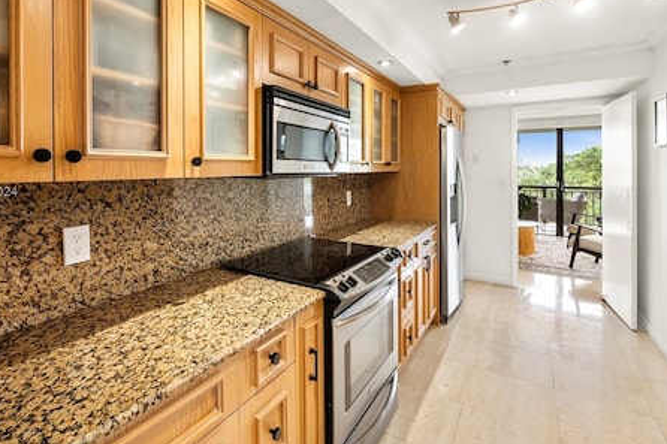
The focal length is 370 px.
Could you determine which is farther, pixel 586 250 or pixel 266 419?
pixel 586 250

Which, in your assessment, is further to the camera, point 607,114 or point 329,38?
point 607,114

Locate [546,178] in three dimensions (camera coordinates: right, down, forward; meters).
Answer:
(4.29, -0.93, 7.93)

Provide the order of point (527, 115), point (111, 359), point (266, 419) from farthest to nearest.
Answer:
point (527, 115), point (266, 419), point (111, 359)

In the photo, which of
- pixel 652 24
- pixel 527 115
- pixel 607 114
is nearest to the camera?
pixel 652 24

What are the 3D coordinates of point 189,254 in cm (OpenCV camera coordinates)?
(-67, 14, 169)

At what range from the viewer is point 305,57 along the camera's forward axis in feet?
6.38

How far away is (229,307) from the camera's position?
53.0 inches

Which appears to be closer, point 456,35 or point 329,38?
point 329,38

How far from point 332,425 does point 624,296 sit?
336 cm

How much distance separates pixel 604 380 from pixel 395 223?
177cm

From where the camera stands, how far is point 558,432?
7.32ft

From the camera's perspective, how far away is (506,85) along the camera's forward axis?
3717 millimetres

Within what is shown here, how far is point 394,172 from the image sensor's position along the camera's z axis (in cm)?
357

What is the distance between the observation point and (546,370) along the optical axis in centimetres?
287

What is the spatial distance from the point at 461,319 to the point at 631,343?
4.16ft

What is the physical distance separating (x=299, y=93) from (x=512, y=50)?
2290 mm

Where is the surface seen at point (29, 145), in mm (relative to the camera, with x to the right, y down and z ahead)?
(-750, -189, 849)

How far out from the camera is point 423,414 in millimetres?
2334

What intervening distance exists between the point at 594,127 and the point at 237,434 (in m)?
8.44

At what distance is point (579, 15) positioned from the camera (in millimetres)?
2549

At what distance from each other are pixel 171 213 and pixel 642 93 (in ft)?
13.4

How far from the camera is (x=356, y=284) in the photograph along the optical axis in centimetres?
172
